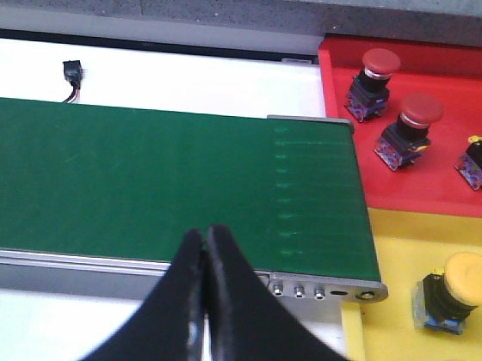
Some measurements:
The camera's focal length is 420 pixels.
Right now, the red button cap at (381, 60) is thirty-eight centimetres from the gripper tips.
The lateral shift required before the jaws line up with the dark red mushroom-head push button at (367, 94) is seventeen centimetres to the right.
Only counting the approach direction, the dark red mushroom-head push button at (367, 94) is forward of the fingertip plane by thirty-five centimetres.
